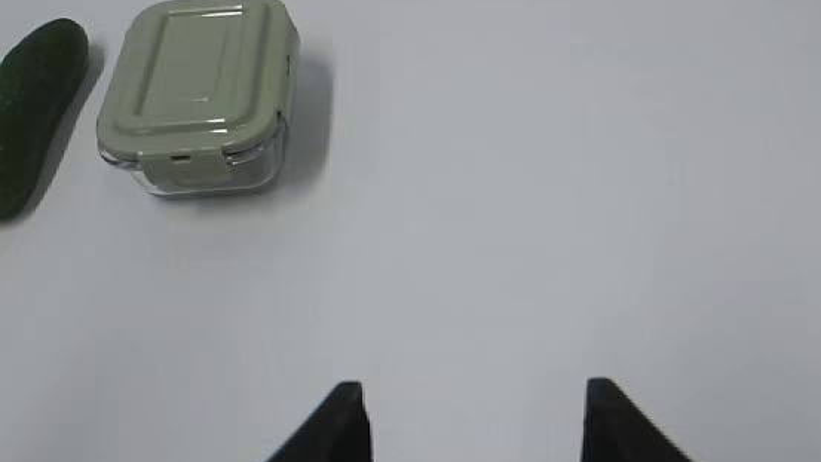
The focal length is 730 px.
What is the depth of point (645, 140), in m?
0.465
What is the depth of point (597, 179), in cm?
44.8
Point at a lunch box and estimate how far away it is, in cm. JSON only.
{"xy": [198, 89], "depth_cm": 41.7}
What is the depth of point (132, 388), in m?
0.378
